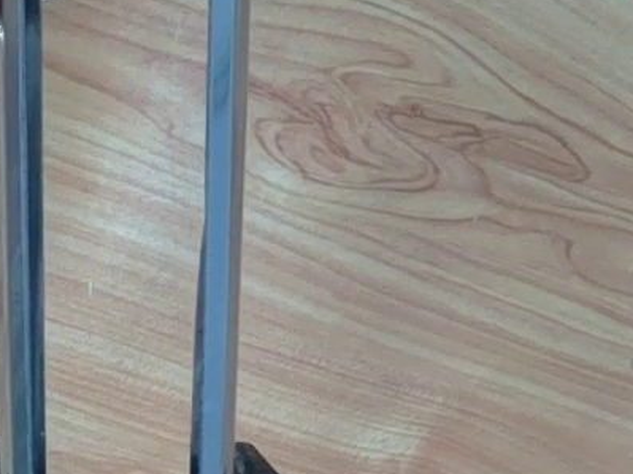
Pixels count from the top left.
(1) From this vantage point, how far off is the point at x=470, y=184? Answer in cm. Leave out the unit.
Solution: 25.6
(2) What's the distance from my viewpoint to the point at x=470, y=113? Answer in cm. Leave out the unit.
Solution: 25.0
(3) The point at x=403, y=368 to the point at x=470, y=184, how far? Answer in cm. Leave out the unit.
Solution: 5.0
